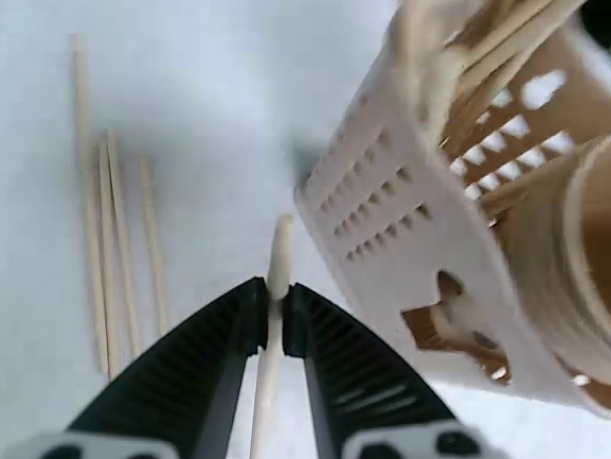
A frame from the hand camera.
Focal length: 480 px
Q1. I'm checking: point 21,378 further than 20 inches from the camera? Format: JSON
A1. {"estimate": false}

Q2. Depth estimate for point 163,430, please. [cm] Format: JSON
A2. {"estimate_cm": 8.3}

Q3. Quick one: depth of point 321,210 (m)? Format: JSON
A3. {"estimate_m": 0.281}

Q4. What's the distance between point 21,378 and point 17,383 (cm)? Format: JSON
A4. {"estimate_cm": 0.3}

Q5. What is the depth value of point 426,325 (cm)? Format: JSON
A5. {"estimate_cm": 23.3}

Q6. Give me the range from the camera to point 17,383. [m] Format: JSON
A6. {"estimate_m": 0.248}

